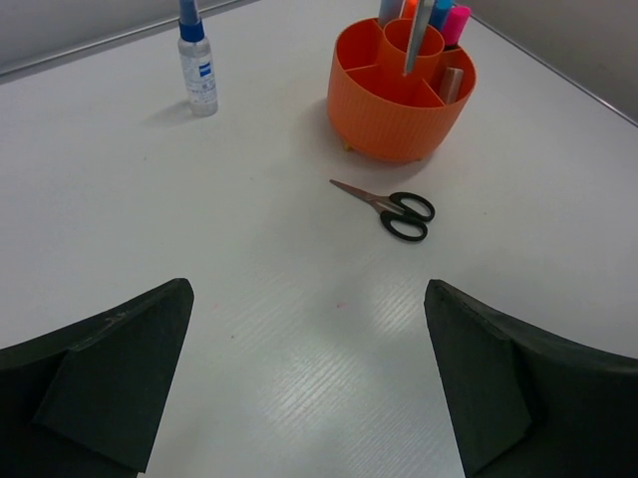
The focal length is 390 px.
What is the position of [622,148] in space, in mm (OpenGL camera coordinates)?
(405, 128, -518)

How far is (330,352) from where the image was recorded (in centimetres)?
32.9

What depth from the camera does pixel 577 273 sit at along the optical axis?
40.4 cm

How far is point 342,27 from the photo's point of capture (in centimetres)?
57.1

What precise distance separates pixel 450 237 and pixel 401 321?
11.2cm

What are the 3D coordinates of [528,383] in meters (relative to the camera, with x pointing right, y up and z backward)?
(0.040, -0.027, -0.075)

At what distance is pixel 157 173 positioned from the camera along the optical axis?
1.302 ft

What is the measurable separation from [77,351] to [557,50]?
0.797 m

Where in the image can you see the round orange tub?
(399, 96)

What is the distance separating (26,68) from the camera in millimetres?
469

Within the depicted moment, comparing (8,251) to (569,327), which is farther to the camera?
(569,327)

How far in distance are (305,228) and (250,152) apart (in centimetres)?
11.2

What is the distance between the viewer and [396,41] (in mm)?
402

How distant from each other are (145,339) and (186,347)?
220mm

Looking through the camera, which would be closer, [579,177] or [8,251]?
[8,251]

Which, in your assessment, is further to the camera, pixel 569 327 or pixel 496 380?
pixel 569 327

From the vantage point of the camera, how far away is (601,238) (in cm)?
43.2

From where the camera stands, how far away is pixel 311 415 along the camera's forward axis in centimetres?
30.2
